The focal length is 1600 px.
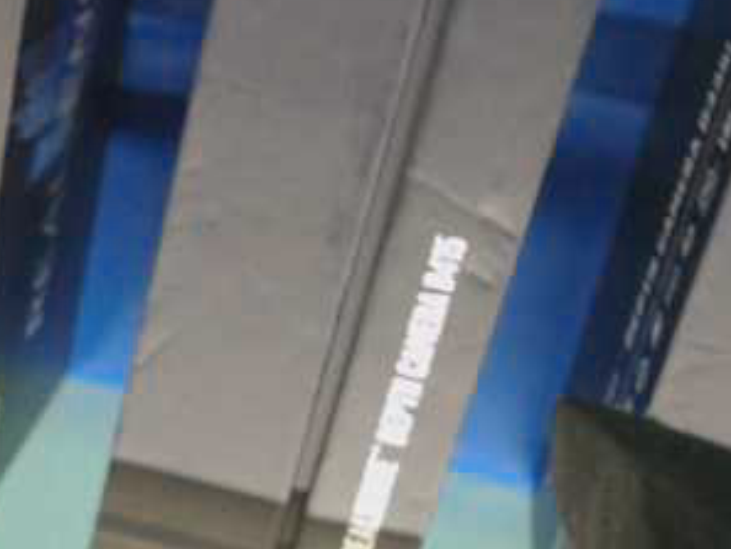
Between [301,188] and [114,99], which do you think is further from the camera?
[114,99]

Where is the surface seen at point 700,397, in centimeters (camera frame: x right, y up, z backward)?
(5.2, -1.9, -25.3)

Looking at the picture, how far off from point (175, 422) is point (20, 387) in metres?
0.056

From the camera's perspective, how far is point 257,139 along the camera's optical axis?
245 millimetres

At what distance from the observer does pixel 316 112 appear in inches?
9.55

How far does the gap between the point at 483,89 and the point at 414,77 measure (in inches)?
0.41

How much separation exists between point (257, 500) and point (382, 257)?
4.8 centimetres

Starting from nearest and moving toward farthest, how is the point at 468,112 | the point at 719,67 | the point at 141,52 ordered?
the point at 468,112, the point at 719,67, the point at 141,52

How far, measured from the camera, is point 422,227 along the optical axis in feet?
0.811

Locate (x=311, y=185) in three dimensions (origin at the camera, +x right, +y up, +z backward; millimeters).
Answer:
(-8, 14, -247)

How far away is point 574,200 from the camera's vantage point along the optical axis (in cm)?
33.9

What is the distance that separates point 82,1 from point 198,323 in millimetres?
67

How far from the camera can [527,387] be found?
1.159 feet

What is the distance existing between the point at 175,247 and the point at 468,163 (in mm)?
48

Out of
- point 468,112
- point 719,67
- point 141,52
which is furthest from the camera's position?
point 141,52

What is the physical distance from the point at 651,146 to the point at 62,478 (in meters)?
0.150

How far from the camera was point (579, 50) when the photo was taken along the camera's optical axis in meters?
0.236

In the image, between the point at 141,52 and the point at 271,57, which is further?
the point at 141,52

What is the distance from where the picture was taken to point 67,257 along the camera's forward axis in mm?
326

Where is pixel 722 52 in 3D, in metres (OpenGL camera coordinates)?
(0.059, 0.037, -0.272)

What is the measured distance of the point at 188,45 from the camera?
0.338 metres

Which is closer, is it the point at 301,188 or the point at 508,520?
the point at 301,188

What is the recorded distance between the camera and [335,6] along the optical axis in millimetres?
237
